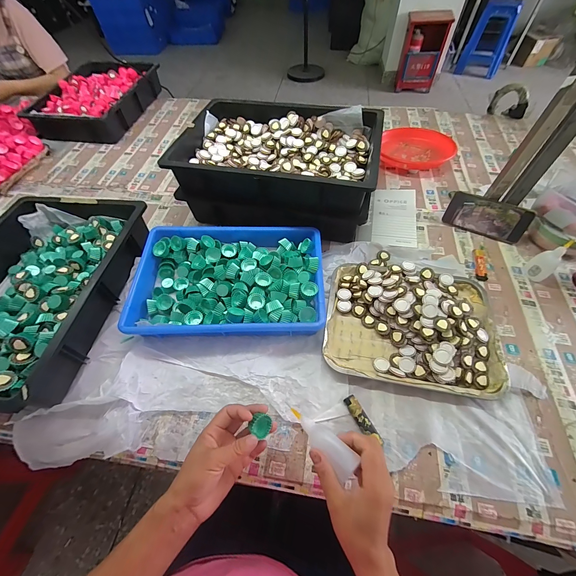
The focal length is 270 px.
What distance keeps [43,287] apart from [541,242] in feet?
3.433

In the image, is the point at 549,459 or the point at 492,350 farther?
the point at 492,350

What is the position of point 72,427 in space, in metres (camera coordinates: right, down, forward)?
(-0.350, 0.227, 0.443)

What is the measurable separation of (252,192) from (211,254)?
158mm

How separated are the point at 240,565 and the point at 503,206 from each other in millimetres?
825

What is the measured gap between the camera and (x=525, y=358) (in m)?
0.479

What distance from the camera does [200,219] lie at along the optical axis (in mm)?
684

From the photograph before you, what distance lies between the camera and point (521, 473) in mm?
386

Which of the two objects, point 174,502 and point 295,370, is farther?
point 295,370

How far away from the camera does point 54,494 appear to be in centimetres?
94.8

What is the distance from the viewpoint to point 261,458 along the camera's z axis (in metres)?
0.412

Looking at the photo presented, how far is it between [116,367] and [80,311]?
0.116 meters

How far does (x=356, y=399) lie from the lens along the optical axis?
444 millimetres

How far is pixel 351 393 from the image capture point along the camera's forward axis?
0.456m

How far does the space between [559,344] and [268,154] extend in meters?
0.718

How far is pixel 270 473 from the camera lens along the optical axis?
400mm

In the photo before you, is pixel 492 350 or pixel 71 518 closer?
pixel 492 350

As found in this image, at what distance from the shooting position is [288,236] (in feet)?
1.988

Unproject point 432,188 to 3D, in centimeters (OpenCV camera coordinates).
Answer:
(39.6, -27.2, 74.4)

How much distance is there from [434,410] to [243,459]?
1.011 feet

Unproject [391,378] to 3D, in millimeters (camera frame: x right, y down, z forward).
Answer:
(170, 149, 447)

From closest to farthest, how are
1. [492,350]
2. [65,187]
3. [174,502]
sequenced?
[174,502] → [492,350] → [65,187]

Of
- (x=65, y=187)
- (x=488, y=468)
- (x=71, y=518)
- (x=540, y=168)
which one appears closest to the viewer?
(x=488, y=468)
